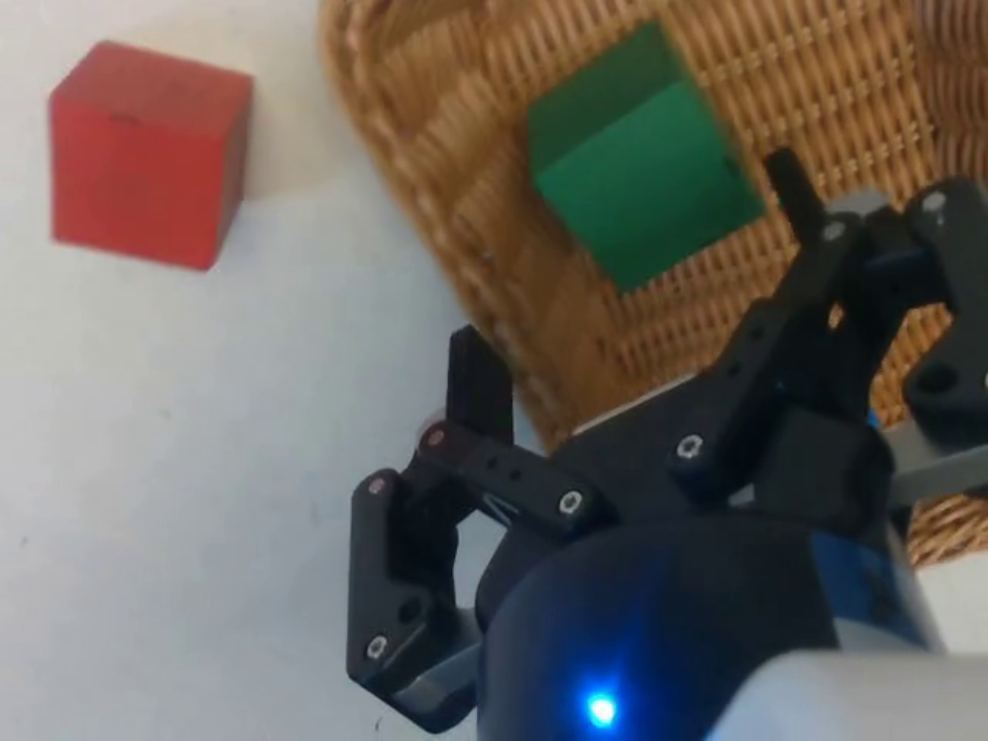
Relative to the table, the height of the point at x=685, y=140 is 6.8 centimetres.
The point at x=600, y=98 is 4.7 centimetres above the table.
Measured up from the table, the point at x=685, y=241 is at 6.7 centimetres.
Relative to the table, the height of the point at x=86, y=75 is 2.9 centimetres.
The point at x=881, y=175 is 2.2 centimetres above the table.
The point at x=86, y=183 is 4.9 centimetres above the table.
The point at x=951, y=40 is 3.6 centimetres above the table.
